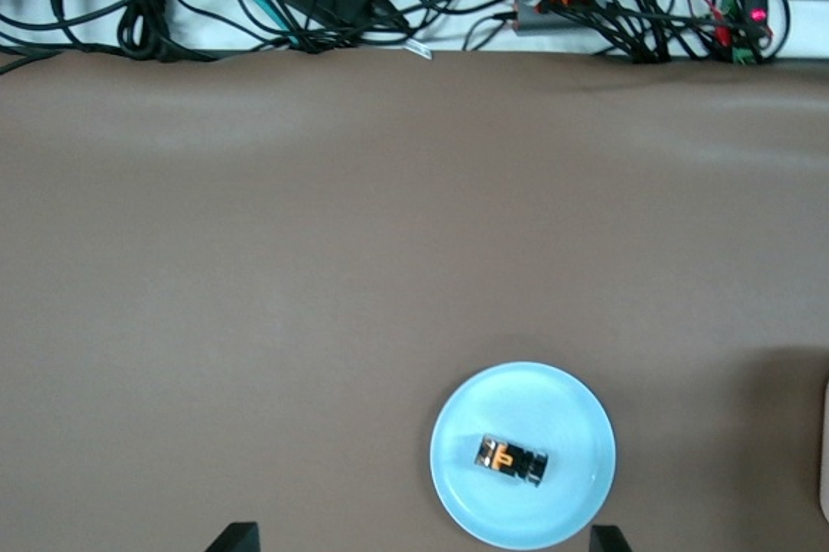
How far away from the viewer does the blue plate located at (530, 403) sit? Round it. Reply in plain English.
Measured from the camera, the blue plate located at (530, 403) is 22 in away.
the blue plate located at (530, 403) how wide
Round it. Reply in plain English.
Width-wise, the blue plate located at (530, 403) comes in at 7 in.
